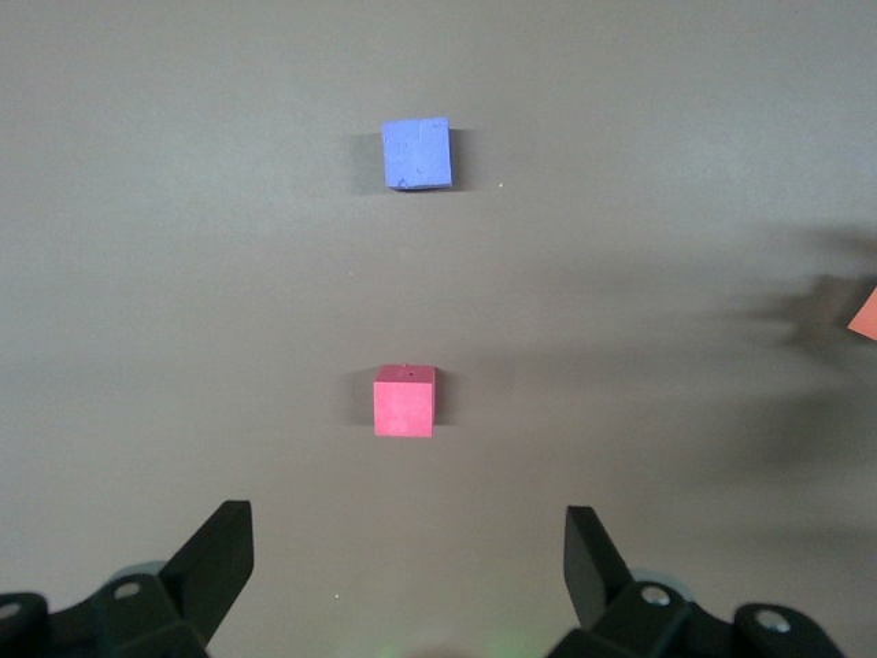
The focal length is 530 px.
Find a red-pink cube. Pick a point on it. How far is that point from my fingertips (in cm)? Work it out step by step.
Where the fingertips would meet: pixel (409, 535), depth ≈ 16.4 cm
Red-pink cube: pixel (403, 387), depth ≈ 53.9 cm
Ahead = object depth − fingertip depth = 53.9 − 16.4 = 37.5 cm
Right of the fingertips ≈ -2.9 cm
Down from the fingertips ≈ -0.9 cm
Distance = √(ahead² + right² + down²) = √(37.5² + (-2.9)² + (-0.9)²) = 37.6 cm
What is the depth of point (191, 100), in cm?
53.9
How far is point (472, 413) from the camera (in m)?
0.606
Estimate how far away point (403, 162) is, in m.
0.490
